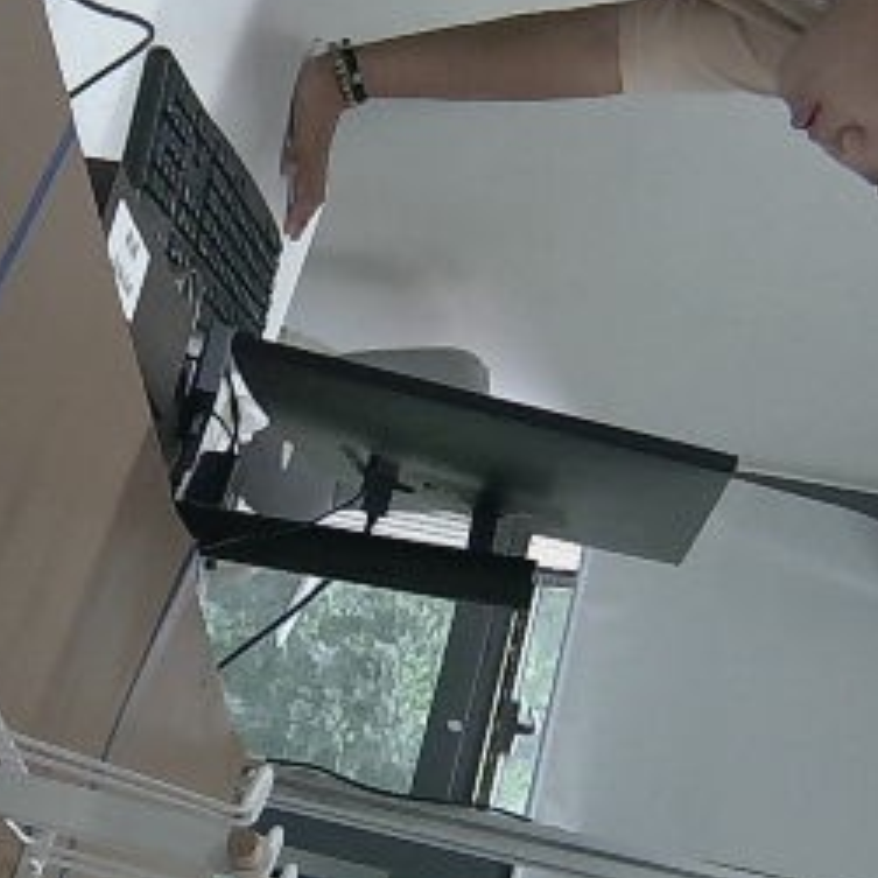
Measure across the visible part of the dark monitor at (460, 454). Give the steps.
Actual size ≈ 31.5 cm
Edges: (260, 404), (708, 516)
Apparent size = √((708 - 260)² + (516 - 404)²) = 462 px
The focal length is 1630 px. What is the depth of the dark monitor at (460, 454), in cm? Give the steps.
Depth = focal length × actual size / apparent size = 1630 × 31.5 / 462 = 111.1 cm
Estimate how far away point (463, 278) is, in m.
2.76
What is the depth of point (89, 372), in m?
0.87
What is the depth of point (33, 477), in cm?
82.8
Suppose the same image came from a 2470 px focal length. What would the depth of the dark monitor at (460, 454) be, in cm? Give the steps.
Depth = focal length × actual size / apparent size = 2470 × 31.5 / 462 = 168.4 cm
